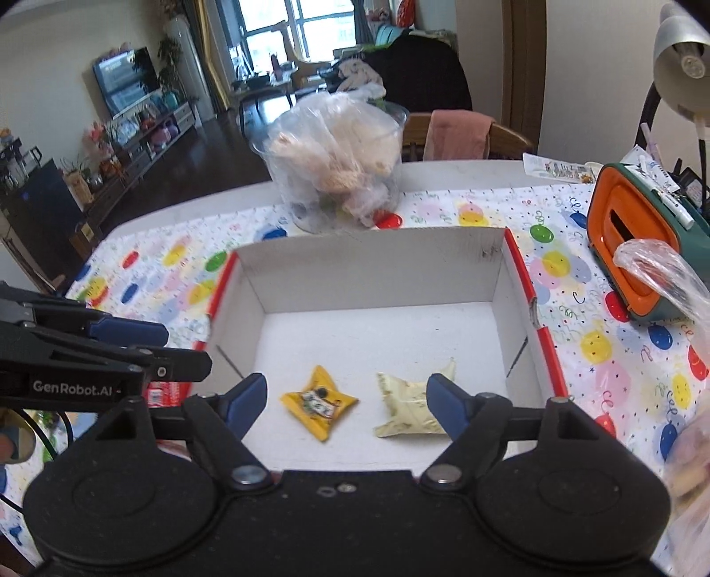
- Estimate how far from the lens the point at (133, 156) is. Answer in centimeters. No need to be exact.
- The point at (133, 156) sits about 255 centimeters away.
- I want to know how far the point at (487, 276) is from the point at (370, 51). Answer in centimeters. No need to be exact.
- Approximately 193 centimeters.
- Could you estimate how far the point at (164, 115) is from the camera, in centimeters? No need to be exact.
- Estimated at 308 centimeters.
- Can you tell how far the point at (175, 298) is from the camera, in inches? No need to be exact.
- Approximately 18 inches.
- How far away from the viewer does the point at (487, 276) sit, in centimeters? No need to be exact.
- It's about 33 centimeters away.
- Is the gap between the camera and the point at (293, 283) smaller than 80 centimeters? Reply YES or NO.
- YES.
